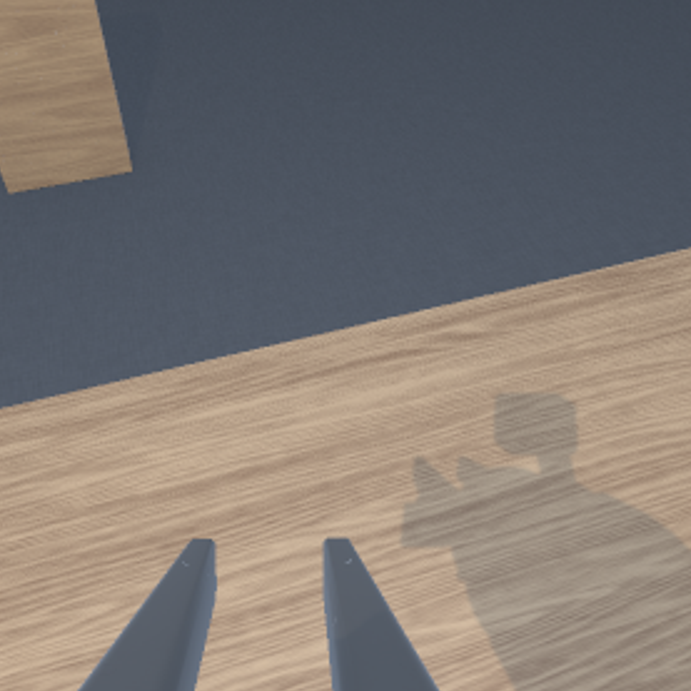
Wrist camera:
Tell me whether the spot at (x=607, y=667) is left or right of the end effector.
right

How far does the TCP still need to travel forward to reach the level of the spot at (x=607, y=667), in centimeters? Leave out the unit.
22.7

what's the forward distance to the spot at (x=442, y=472) from the fingertips along the approach axis
(in centimeters) Leave out the unit.
30.9

Which side of the fingers is the spot at (x=442, y=472) on, and how far over, in centimeters?
right by 9.3

